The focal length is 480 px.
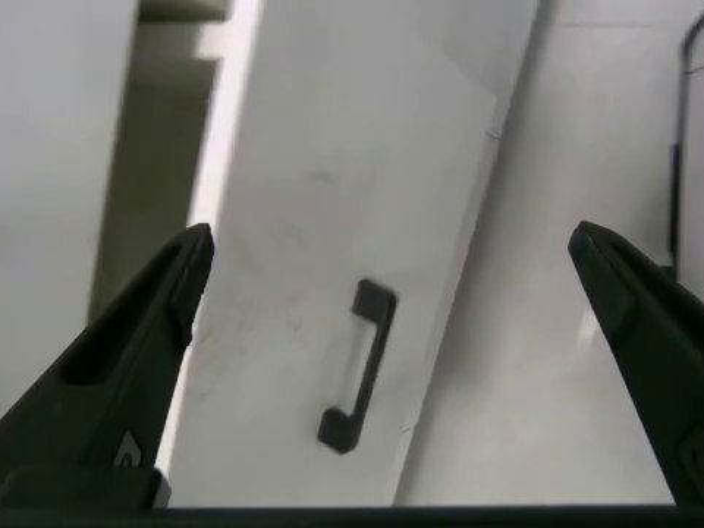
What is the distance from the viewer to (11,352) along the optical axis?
0.226m

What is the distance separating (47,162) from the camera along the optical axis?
217 mm

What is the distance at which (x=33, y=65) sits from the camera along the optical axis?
0.667ft

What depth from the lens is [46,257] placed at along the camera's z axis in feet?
0.743

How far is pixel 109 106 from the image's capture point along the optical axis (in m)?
0.229

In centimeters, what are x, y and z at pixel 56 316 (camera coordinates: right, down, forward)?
(-14.4, 2.5, 23.7)

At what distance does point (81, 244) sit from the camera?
237mm

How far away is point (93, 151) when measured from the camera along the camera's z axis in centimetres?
23.0

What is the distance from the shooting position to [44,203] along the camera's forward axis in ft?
0.722

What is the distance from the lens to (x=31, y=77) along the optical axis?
20.4cm
